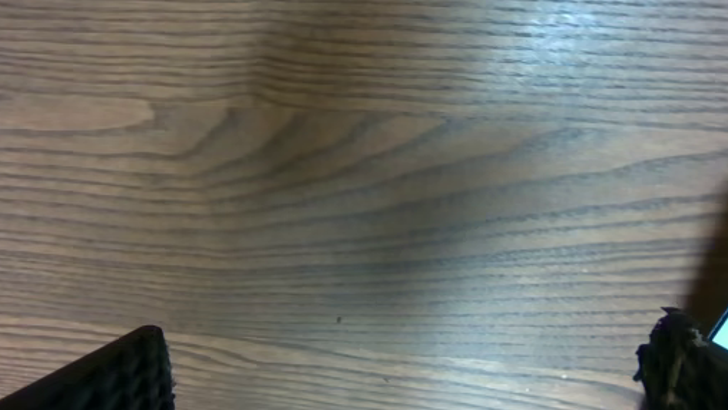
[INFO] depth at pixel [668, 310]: 20.3 cm
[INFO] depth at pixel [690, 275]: 19.8 cm
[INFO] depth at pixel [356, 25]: 18.7 cm
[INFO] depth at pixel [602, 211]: 19.5 cm
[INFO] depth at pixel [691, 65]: 17.0 cm
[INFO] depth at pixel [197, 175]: 22.4 cm
